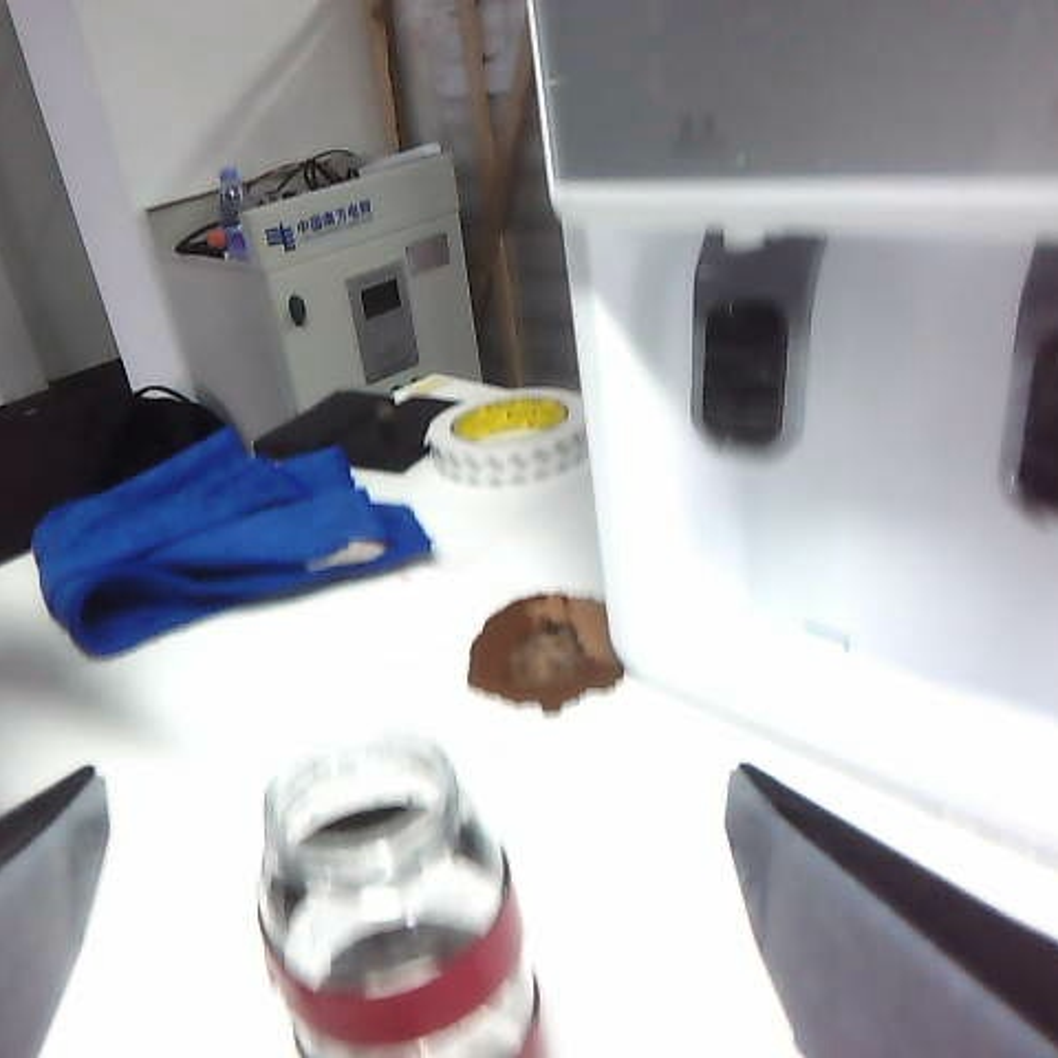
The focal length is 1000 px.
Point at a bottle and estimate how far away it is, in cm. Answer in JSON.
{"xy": [391, 920], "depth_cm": 21.8}
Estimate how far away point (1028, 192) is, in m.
0.23
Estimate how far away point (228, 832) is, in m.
0.41
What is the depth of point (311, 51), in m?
2.09
